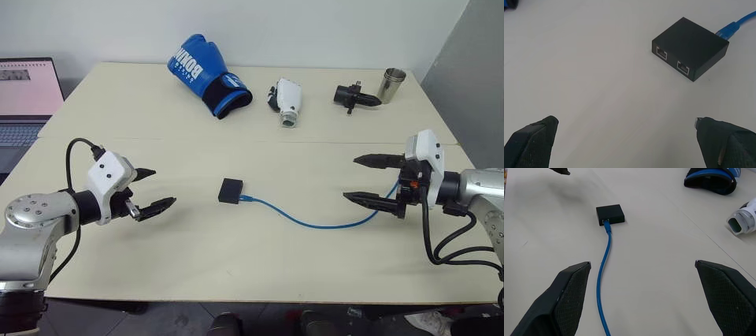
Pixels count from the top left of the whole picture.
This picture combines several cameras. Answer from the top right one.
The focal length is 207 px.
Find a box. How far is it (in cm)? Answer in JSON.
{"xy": [690, 48], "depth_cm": 19.4}
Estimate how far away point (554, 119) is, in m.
0.103
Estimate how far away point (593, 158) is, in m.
0.171
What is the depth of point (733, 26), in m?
0.206
